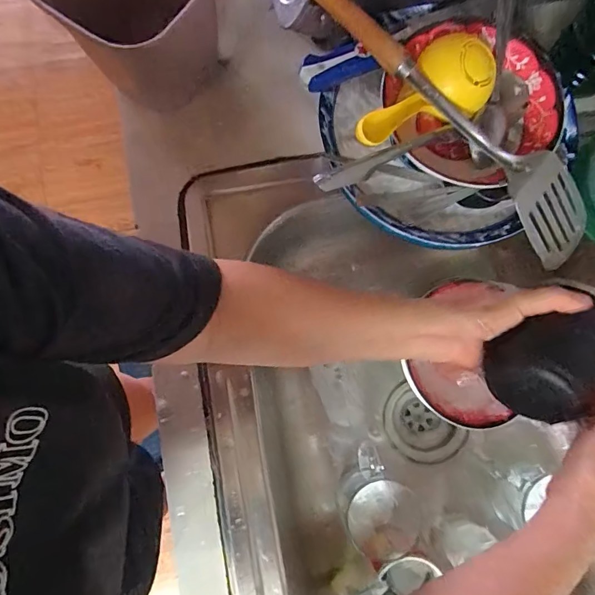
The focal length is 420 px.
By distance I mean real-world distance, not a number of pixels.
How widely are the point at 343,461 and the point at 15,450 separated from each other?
1.342ft

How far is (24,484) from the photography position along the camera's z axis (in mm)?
230

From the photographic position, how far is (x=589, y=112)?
1.545 ft

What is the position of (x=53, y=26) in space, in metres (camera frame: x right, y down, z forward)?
(-0.886, -0.983, 1.513)

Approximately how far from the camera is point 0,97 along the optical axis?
4.505 ft

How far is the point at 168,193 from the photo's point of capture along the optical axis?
0.551m

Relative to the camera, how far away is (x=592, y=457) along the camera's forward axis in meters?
0.306

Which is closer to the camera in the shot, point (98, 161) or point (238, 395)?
point (238, 395)

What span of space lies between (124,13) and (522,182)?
17.49 inches

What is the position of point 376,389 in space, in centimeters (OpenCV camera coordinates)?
(10.5, 12.2, 55.4)

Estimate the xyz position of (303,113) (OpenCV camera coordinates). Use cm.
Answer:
(0.7, -20.0, 45.5)

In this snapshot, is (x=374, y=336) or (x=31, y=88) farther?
(x=31, y=88)

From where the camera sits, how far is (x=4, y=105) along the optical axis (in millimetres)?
1352

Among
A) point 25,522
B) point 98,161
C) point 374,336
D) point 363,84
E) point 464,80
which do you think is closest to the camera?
point 25,522

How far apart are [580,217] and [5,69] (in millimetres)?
2017

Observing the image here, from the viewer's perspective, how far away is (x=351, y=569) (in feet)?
1.661

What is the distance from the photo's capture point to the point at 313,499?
1.677 feet

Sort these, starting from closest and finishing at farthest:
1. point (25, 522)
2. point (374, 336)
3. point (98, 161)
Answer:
point (25, 522) < point (374, 336) < point (98, 161)

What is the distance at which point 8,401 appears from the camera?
208mm

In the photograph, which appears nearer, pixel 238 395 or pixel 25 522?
pixel 25 522

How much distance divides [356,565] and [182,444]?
11.08 inches

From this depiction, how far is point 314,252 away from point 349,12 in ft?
0.848

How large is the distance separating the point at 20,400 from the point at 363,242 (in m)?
0.411
